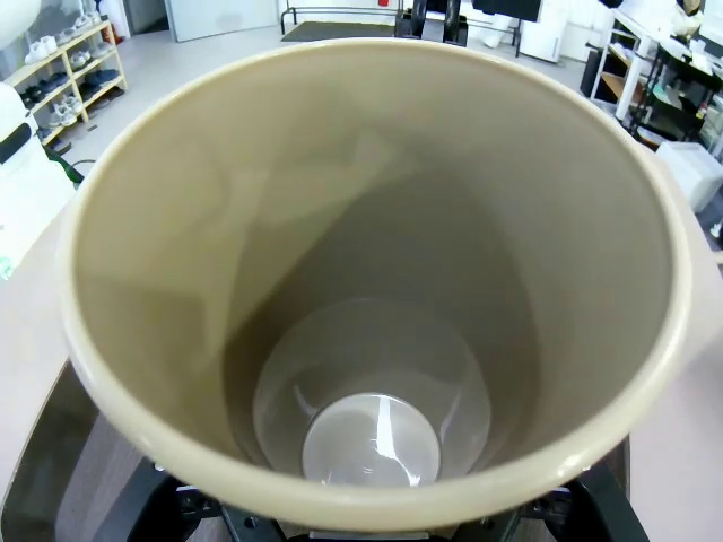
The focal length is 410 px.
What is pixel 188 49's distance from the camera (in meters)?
3.09

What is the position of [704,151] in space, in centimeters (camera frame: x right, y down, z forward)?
(175.4, -67.2, 153.3)

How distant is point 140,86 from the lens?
2586 millimetres

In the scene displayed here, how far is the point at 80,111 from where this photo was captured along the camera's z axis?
2164mm

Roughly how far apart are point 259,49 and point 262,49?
1.15 inches

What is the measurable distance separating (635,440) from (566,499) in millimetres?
138

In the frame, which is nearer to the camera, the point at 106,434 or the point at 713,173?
the point at 106,434

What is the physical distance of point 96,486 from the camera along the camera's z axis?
0.16 meters

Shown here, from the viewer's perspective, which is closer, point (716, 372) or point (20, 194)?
point (716, 372)

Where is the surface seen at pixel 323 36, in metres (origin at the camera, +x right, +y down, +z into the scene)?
(-0.363, -2.052, 3.011)

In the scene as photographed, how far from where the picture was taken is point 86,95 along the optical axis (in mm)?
2276

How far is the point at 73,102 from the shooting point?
83.33 inches

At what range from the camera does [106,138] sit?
2.10 meters

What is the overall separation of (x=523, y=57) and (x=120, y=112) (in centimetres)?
314.3

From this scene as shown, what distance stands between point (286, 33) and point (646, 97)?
291.9 centimetres

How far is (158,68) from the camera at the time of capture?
2.82 metres

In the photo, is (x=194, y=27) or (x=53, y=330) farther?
(x=194, y=27)

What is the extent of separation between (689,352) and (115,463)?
0.34m

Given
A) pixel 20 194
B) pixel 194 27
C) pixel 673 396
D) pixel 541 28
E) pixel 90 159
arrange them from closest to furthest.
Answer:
pixel 673 396, pixel 20 194, pixel 90 159, pixel 541 28, pixel 194 27

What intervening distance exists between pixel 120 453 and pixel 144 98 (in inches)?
119.46

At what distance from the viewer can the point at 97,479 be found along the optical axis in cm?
16.0

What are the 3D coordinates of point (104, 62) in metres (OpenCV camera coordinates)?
(-2.012, -1.675, 2.366)

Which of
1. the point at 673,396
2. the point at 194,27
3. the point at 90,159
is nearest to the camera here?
the point at 673,396
